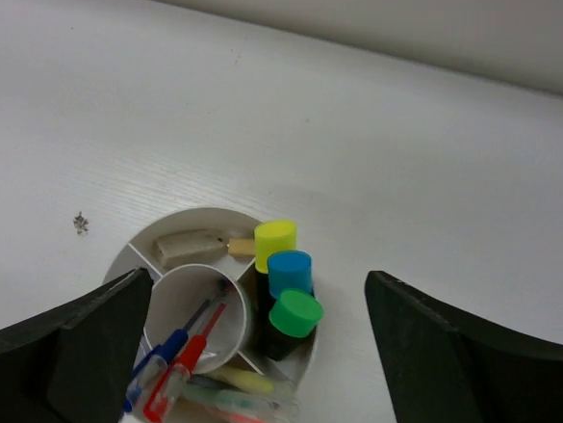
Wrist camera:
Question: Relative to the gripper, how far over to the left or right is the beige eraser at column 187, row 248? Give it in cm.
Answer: left by 5.1

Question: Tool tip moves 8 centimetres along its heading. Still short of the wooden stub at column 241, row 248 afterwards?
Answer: yep

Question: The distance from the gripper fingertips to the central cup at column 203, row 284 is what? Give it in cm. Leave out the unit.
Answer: 10.7

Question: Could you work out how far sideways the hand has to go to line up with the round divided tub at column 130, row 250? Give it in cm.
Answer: left by 8.7

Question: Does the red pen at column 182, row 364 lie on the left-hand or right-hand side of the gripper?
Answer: left

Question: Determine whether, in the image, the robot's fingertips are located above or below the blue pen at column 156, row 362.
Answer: above

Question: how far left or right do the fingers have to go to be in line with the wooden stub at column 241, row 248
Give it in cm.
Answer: left by 1.2

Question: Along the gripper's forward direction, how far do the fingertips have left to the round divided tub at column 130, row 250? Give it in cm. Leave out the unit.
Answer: 7.5

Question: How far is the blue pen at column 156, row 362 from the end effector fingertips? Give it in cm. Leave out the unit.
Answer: 9.4

